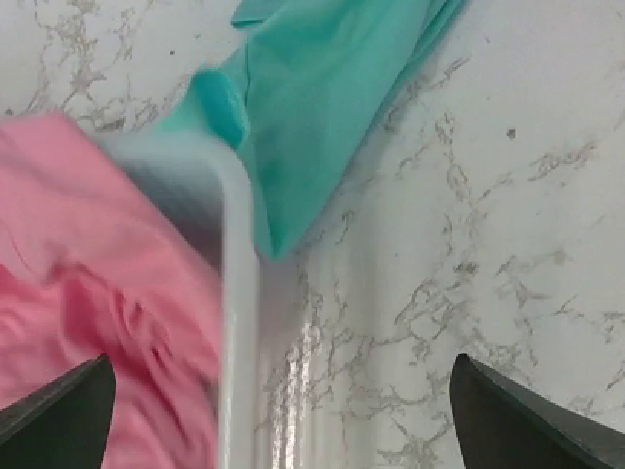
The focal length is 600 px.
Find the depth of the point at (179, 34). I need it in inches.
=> 17.8 inches
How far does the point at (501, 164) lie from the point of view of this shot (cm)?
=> 35.8 centimeters
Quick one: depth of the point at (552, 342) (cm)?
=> 32.9 centimeters
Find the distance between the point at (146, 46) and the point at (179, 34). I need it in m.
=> 0.029 meters
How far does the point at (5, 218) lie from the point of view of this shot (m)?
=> 0.321 meters
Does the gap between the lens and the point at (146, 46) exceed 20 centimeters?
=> yes
